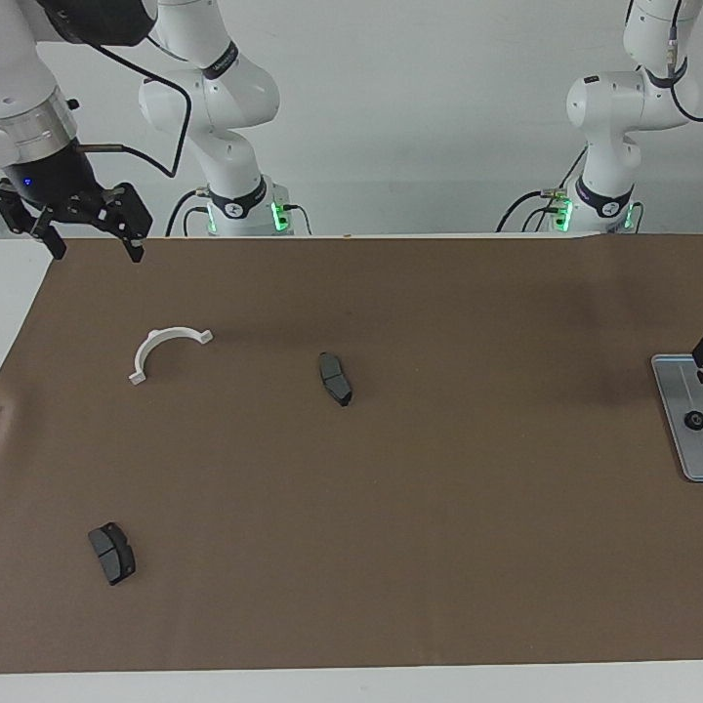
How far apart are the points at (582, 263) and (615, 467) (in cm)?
44.9
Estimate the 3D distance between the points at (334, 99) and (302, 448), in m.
1.10
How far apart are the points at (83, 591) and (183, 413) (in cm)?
29.2
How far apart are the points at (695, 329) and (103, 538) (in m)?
1.04
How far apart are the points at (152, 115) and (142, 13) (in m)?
0.61
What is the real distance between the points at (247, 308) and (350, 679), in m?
0.67
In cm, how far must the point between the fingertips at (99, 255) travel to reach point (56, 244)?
4.5
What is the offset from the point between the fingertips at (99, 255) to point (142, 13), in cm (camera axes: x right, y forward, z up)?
13.3, -17.1, 19.2
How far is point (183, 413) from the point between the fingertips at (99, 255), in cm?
35.6
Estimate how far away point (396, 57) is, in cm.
157.3
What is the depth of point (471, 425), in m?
0.99
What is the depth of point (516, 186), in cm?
194.3
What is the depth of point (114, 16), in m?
0.53
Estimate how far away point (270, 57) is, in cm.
155.7
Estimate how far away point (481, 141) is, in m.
1.80
